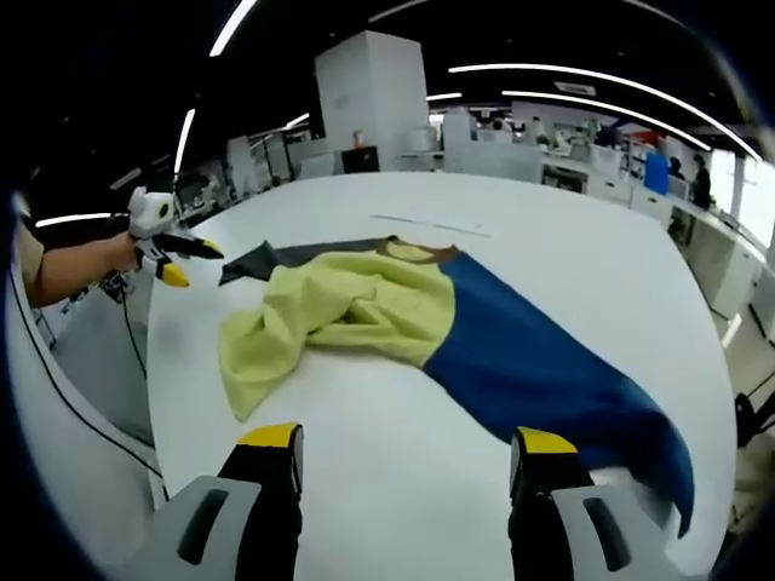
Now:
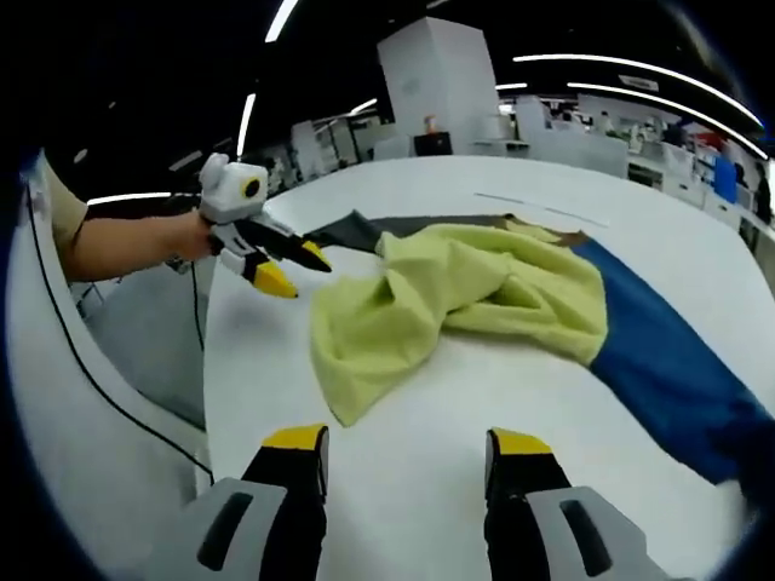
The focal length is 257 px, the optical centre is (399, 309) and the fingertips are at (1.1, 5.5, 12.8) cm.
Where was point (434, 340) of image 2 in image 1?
[295, 355]
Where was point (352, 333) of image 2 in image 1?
[242, 353]
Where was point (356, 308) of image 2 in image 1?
[246, 333]
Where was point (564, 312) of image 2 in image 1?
[403, 325]
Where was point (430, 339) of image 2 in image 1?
[291, 355]
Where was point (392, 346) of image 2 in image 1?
[268, 361]
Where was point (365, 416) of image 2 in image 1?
[252, 415]
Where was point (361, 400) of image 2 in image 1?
[249, 402]
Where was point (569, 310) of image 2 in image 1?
[407, 323]
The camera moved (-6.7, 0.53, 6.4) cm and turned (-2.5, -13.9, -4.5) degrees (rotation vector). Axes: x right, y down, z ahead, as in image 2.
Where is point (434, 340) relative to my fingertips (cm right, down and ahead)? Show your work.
In image 1: (295, 355)
Lens distortion: too large to triangulate
Depth ≈ 18.0 cm
Right of the camera = (x − centre x) × depth / focal length = (434 − 399) × 18.0 / 257 = 2.5 cm
Down from the camera = (y − centre y) × depth / focal length = (340 − 309) × 18.0 / 257 = 2.2 cm
Offset = (right, down, depth) − fingertips = (2.5, 2.2, 18.0) − (1.1, 5.5, 12.8) = (1.4, -3.3, 5.2) cm
Would the fingertips close on that exact spot? no
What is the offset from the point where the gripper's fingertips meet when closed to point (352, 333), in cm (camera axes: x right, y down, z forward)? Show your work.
In image 1: (242, 353)
Lens distortion: too large to triangulate
Depth ≈ 18.8 cm
Right of the camera = (x − centre x) × depth / focal length = (352 − 399) × 18.8 / 257 = -3.4 cm
Down from the camera = (y − centre y) × depth / focal length = (333 − 309) × 18.8 / 257 = 1.8 cm
Offset = (right, down, depth) − fingertips = (-3.4, 1.8, 18.8) − (1.1, 5.5, 12.8) = (-4.5, -3.7, 6.0) cm
Would the fingertips close on that exact spot? no
